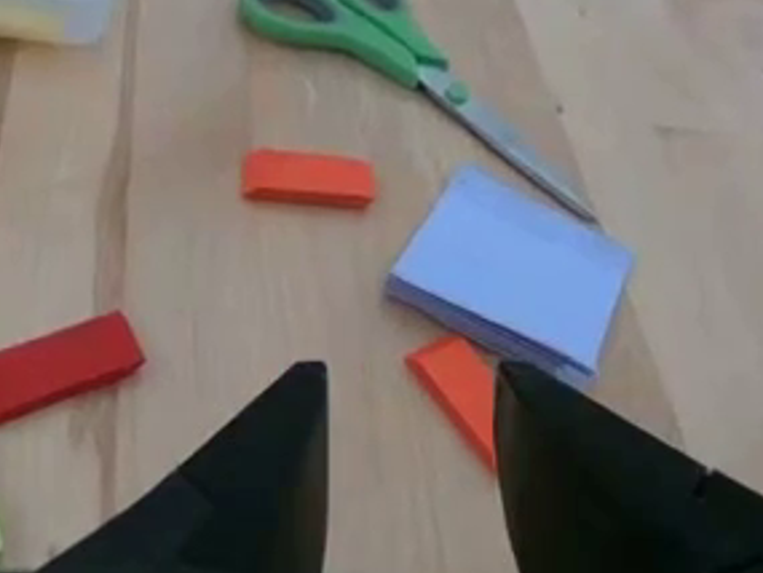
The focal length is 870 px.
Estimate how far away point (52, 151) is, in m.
0.317
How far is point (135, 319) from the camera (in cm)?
27.8
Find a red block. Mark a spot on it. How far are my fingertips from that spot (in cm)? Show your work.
Where the fingertips would meet: pixel (407, 395), depth ~ 10.9 cm
Red block: pixel (54, 368), depth ~ 25.5 cm
Ahead = object depth - fingertip depth = 25.5 - 10.9 = 14.6 cm
Right of the fingertips ~ -9.0 cm
Down from the fingertips ~ 1.7 cm
Total distance = sqrt(ahead**2 + right**2 + down**2) = sqrt(14.6**2 + (-9.0)**2 + 1.7**2) = 17.2 cm
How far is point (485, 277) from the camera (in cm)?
31.0
